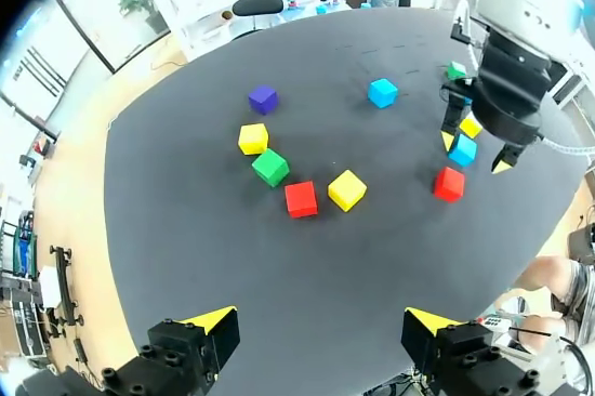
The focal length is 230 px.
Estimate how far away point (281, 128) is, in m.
0.295
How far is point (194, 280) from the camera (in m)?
0.253
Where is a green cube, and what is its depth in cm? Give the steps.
Pixel: (269, 166)
Opposite edges: (261, 177), (281, 157)
Apparent size = sqrt((281 - 261)^2 + (177 - 157)^2) = 28 px
Real size ≈ 3.2 cm
Distance from the camera = focal length * real size / apparent size = 230 * 3.2 / 28 = 26.3 cm
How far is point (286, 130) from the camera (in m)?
0.294
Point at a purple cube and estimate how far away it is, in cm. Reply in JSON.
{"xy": [264, 97], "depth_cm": 27.6}
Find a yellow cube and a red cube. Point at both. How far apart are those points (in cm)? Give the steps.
Yellow cube: at (346, 189), depth ≈ 24.0 cm
Red cube: at (301, 198), depth ≈ 24.0 cm
Offset across the image ≈ 4.9 cm
Depth offset = 24.0 - 24.0 = 0.0 cm
Total distance = sqrt(offset across the image^2 + depth offset^2) = sqrt(4.9^2 + 0.0^2) = 4.9 cm
